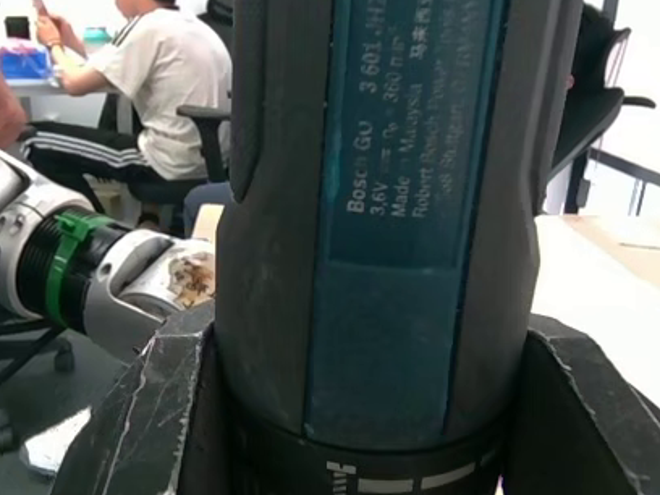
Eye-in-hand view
### How much is the distance from point (x=358, y=453) to point (x=353, y=131), in cm? Tell me briefly.
Just about 3.5 cm.

### Checking: how far is point (x=633, y=277) from my camera right now, in cm? Tell me briefly.
Approximately 55.6 cm.

### Estimate the distance from the camera to point (x=353, y=131). Give it in cm. Tell me briefly.
6.0 cm, roughly.

### Looking at this photo, what's the depth of point (x=235, y=471), in cm? Tell me briefly.
Depth: 8.2 cm.

### How much distance separates the camera from point (x=392, y=42), in cm? Tell me briefly.
About 5.8 cm from the camera.

### Is point (x=38, y=259) more in the foreground than point (x=351, y=368)? Answer yes or no.
No.

### What's the depth to point (x=358, y=453), in cm? Tell me briefly.
7.0 cm, roughly.

### Can you measure point (x=392, y=42) to point (x=38, y=259), in cm? Answer in a sentence.
My estimate is 27.5 cm.

